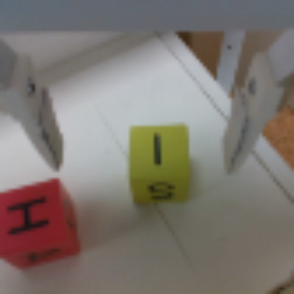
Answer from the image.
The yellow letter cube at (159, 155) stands 1.4 inches high.
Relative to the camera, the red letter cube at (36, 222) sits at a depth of 7.3 inches.
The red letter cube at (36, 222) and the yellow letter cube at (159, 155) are 3.1 inches apart.
